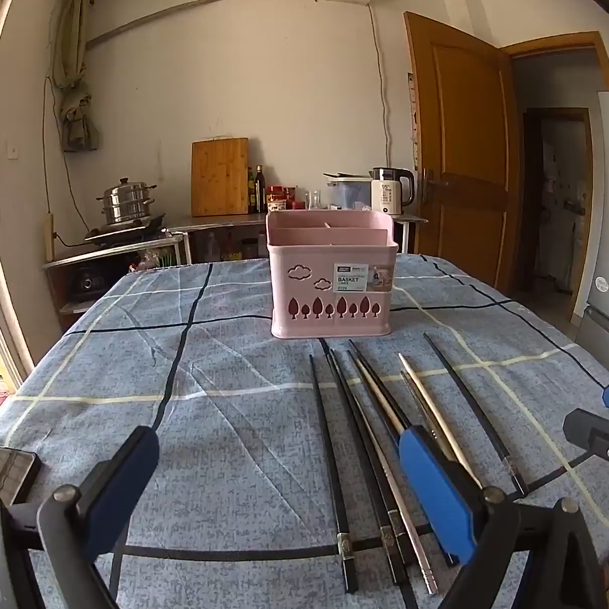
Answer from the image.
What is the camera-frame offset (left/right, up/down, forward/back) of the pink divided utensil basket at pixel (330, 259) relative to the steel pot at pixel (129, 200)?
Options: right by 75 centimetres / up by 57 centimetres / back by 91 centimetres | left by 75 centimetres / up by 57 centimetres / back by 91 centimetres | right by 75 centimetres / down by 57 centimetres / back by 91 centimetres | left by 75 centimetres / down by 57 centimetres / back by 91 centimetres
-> right by 75 centimetres / down by 57 centimetres / back by 91 centimetres
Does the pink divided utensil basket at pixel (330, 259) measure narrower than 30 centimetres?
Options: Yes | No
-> Yes
